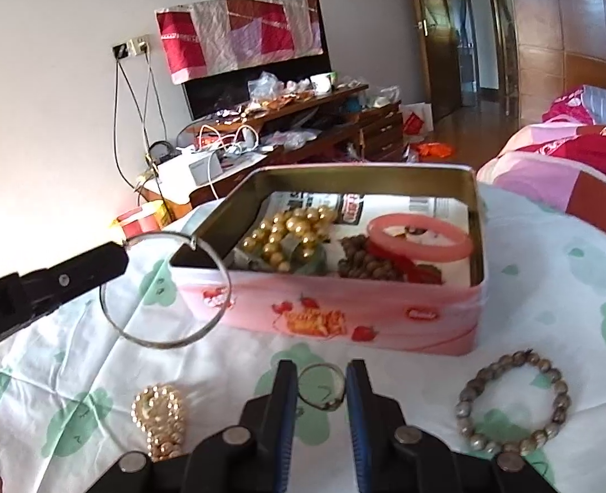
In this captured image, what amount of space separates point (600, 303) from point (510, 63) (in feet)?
12.655

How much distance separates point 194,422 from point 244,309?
74mm

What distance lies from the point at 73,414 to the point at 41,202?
133.5 centimetres

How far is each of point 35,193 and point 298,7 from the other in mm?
1530

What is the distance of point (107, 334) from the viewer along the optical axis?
9.10 inches

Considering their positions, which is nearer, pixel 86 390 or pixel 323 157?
pixel 86 390

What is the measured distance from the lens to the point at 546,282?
7.30 inches

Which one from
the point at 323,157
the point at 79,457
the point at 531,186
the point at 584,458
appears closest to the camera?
the point at 584,458

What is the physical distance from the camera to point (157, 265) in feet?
0.972

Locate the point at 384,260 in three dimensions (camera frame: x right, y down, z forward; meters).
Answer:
(0.050, 0.009, 0.207)

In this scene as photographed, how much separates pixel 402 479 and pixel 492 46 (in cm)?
426.3

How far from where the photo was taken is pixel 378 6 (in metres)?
2.095

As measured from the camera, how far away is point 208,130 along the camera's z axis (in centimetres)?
136.3

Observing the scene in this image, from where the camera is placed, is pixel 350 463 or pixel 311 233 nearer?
pixel 350 463

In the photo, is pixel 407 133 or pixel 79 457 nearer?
pixel 79 457

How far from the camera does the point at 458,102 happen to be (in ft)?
10.483

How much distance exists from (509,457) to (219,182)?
1.162m

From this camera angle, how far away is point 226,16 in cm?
124.5

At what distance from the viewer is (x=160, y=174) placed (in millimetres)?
1191

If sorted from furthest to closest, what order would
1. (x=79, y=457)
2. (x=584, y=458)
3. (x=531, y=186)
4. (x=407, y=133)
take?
(x=407, y=133) → (x=531, y=186) → (x=79, y=457) → (x=584, y=458)

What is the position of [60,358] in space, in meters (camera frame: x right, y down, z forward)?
(-0.198, 0.083, 0.212)

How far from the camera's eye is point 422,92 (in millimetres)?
2750

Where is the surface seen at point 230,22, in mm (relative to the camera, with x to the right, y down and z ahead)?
(-331, -1017, 1268)
